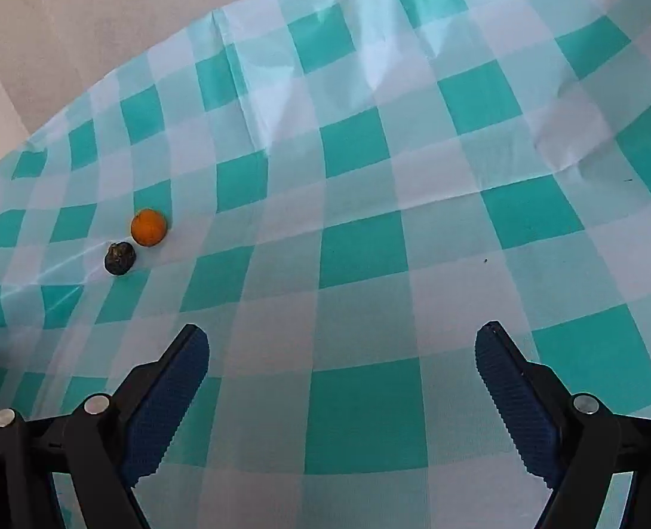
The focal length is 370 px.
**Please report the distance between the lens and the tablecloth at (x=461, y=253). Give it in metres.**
0.210 m

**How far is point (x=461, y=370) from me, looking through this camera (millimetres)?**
163 mm

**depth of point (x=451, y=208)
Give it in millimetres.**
236 mm

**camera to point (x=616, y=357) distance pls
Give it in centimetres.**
13.0 cm

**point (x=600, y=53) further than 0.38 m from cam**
nope

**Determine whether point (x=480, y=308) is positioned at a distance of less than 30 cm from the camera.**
yep

